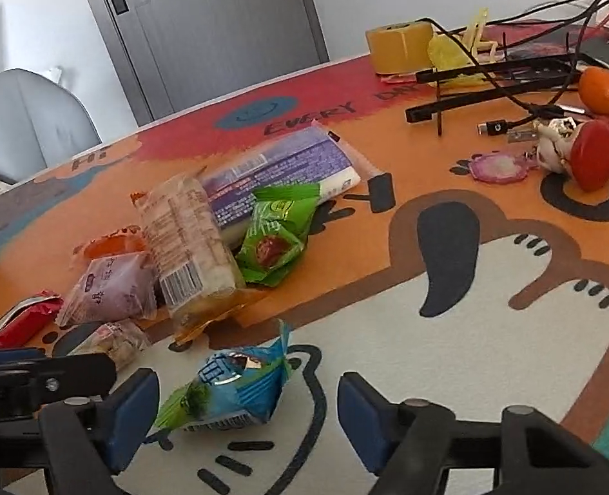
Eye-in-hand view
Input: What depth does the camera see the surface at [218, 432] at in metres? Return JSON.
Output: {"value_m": 0.18}
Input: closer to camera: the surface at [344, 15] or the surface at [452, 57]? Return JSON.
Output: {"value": "surface at [452, 57]"}
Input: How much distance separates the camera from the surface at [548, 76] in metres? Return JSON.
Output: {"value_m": 0.41}
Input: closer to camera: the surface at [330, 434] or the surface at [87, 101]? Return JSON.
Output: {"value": "surface at [330, 434]"}
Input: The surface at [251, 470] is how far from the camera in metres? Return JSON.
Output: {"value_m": 0.17}
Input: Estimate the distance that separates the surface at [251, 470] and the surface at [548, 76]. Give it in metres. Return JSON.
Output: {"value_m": 0.44}
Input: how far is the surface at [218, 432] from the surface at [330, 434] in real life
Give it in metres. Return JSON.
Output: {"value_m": 0.05}
